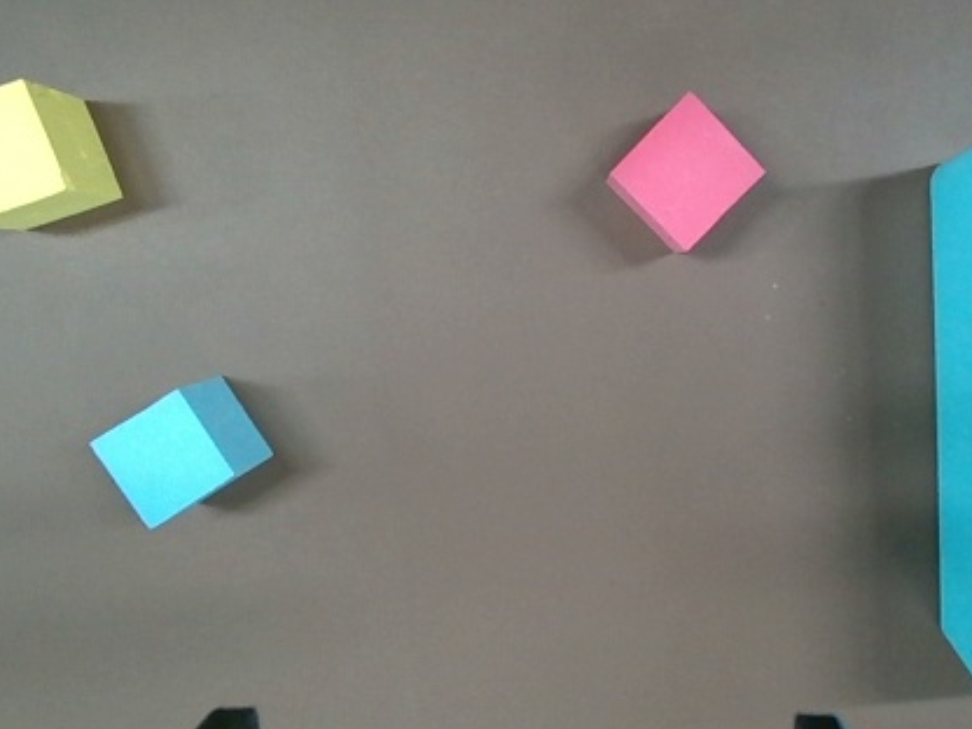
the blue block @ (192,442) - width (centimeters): 7.9
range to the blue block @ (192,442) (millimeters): 492
